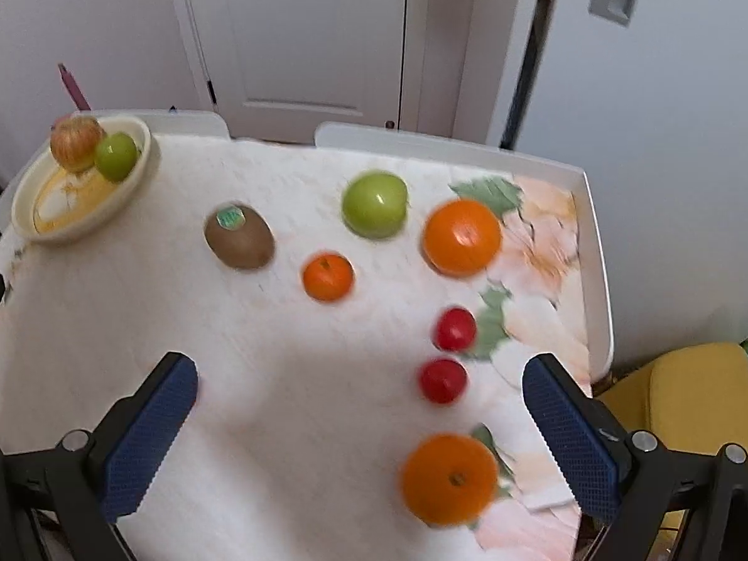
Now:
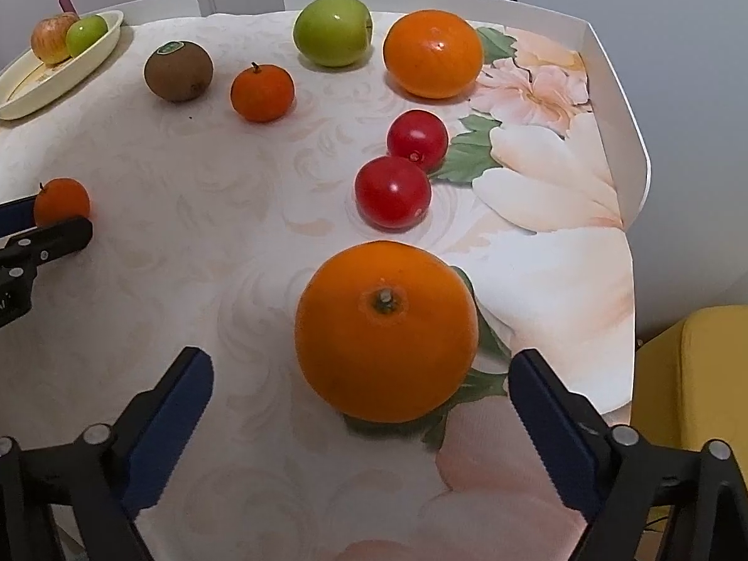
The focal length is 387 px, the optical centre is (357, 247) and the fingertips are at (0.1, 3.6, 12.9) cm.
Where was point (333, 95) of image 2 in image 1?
[381, 271]
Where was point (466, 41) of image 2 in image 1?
[489, 234]
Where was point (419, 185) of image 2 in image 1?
[461, 378]
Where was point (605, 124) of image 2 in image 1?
[588, 283]
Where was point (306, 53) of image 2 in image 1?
[352, 222]
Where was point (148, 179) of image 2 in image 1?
[242, 354]
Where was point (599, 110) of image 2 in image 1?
[584, 269]
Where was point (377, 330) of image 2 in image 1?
[454, 494]
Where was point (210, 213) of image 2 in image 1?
[306, 389]
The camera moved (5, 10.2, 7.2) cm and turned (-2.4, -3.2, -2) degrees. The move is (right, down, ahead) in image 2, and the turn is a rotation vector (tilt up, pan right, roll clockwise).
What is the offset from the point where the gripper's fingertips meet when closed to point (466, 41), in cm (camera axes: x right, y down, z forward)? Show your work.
In image 1: (489, 234)
Lens distortion: too large to triangulate
Depth by eye ~ 19.3 cm
Right of the camera ~ 6.3 cm
Down from the camera ~ -11.8 cm
Offset = (right, down, depth) - fingertips = (6.3, -11.8, 19.3) - (0.1, 3.6, 12.9) = (6.2, -15.4, 6.4) cm
Between the fingers? no
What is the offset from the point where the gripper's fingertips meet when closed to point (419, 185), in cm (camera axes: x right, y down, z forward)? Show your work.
In image 1: (461, 378)
Lens distortion: too large to triangulate
Depth by eye ~ 15.4 cm
Right of the camera = (x - centre x) * depth / focal length = (419 - 357) * 15.4 / 387 = 2.5 cm
Down from the camera = (y - centre y) * depth / focal length = (185 - 247) * 15.4 / 387 = -2.5 cm
Offset = (right, down, depth) - fingertips = (2.5, -2.5, 15.4) - (0.1, 3.6, 12.9) = (2.4, -6.1, 2.5) cm
Between the fingers? no
